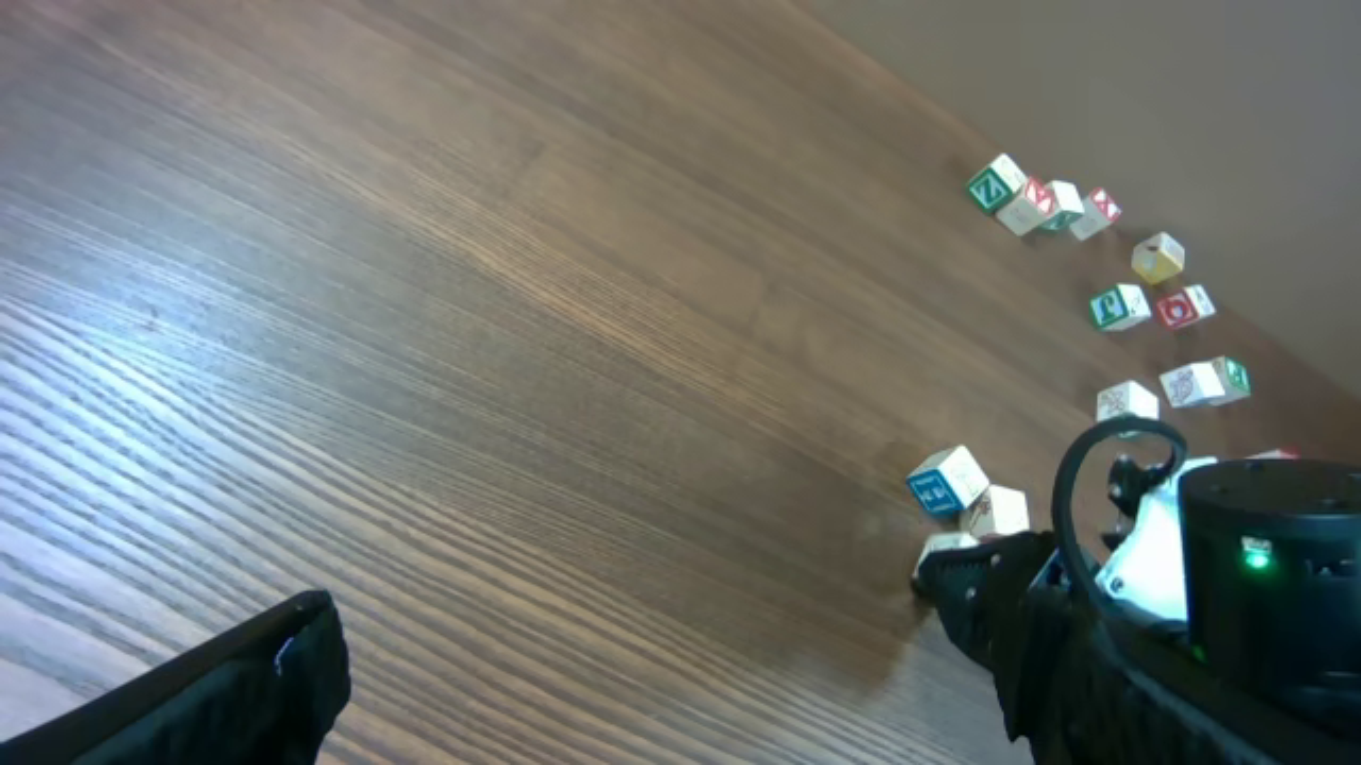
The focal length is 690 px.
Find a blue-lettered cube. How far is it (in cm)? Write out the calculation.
Pixel: (947, 481)
Edges: (920, 500), (975, 464)
Apparent span = sqrt((975 - 920)**2 + (500 - 464)**2) = 66 px
Actual span ~ 3.9 cm
Distance from the camera = focal length * actual span / apparent span = 690 * 3.9 / 66 = 40.8 cm
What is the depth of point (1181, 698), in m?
0.064
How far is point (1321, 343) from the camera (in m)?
0.686
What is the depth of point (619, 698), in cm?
31.2
